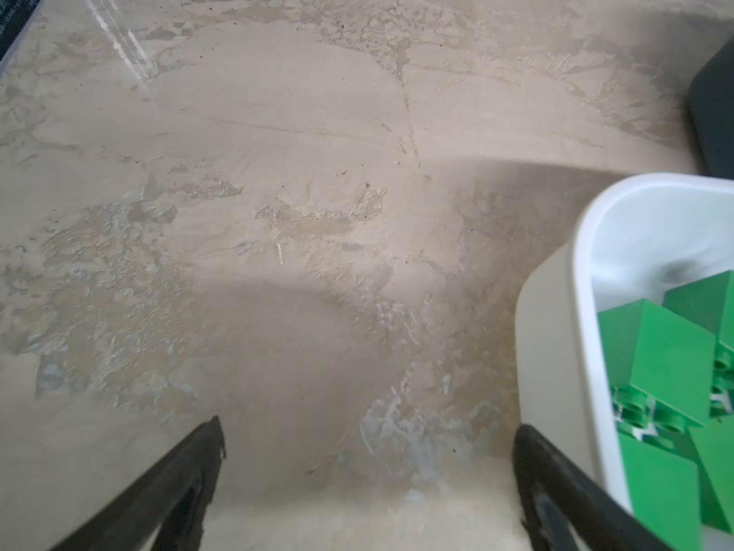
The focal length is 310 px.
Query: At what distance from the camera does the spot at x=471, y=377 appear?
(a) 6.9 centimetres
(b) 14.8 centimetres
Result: b
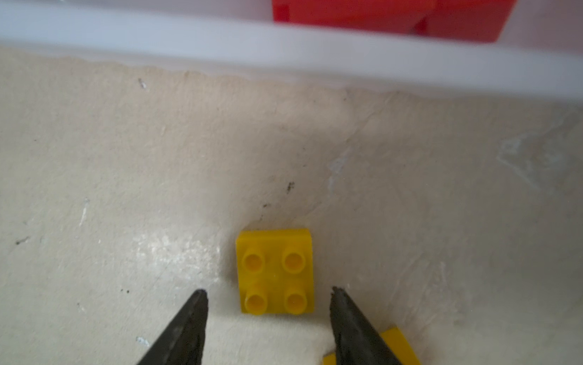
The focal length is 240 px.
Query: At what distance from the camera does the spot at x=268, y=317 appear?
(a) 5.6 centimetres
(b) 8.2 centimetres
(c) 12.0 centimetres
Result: c
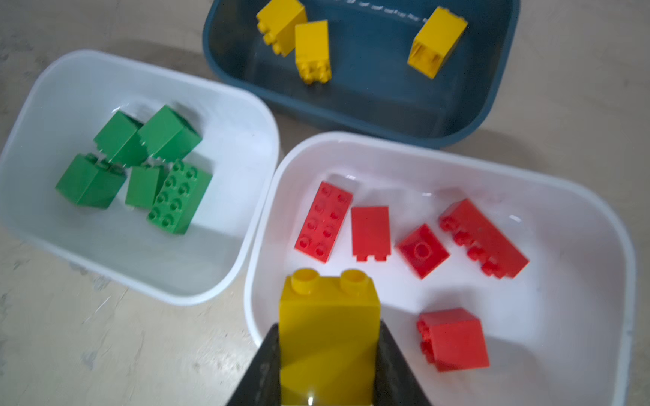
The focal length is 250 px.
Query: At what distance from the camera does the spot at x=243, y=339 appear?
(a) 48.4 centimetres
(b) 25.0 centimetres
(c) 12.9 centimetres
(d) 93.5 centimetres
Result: b
